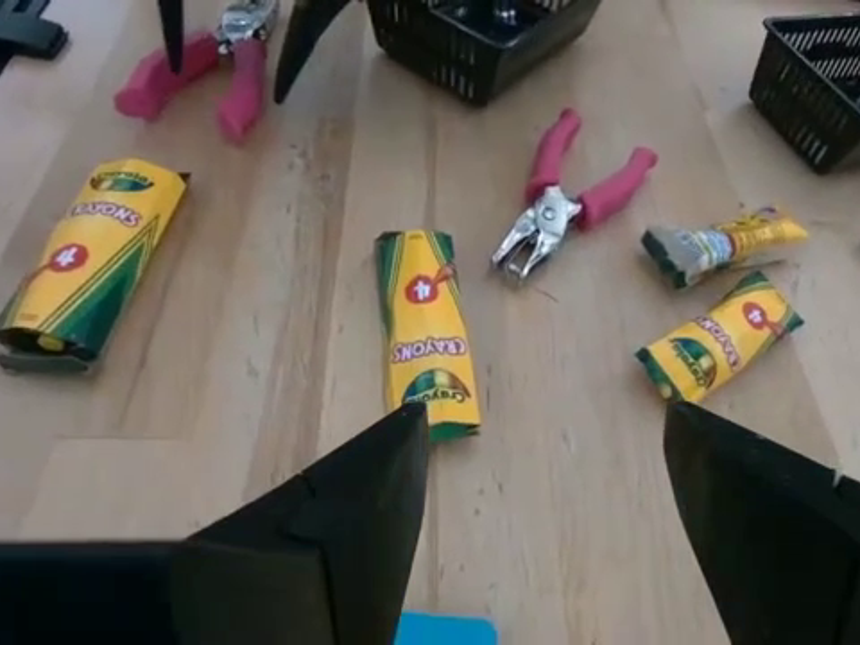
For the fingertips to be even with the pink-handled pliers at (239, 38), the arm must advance 28.3 cm.
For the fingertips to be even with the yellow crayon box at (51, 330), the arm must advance 10.4 cm.
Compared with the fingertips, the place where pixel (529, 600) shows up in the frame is lower.
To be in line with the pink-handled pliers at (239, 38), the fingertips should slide 16.0 cm left.
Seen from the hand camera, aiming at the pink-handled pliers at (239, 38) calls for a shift up.
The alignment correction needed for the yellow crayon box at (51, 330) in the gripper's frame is 17.4 cm left and 2.1 cm down.
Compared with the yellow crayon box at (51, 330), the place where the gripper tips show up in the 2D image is lower.
